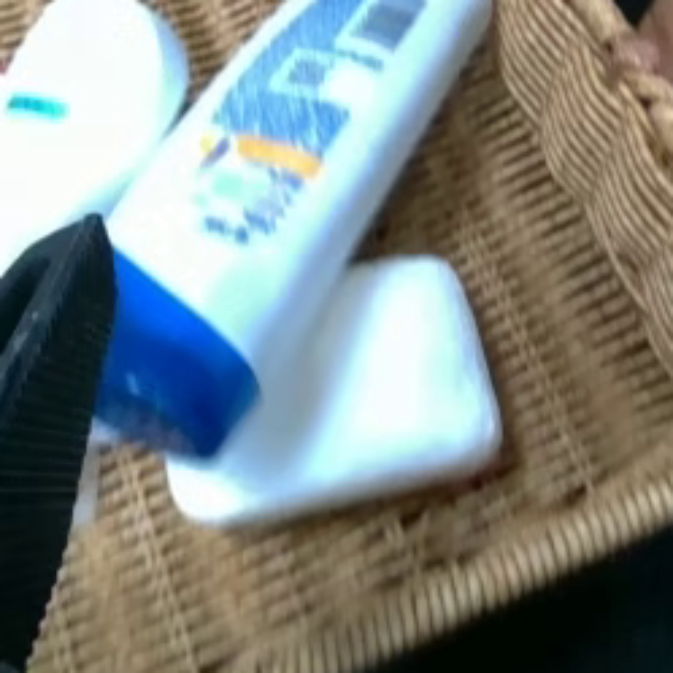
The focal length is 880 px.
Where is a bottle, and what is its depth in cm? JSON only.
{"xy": [250, 206], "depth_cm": 21.3}
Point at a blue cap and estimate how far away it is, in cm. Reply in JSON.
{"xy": [177, 390], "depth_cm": 19.4}
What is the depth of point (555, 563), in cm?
17.5
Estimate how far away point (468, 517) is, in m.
0.236
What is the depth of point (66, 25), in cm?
23.1
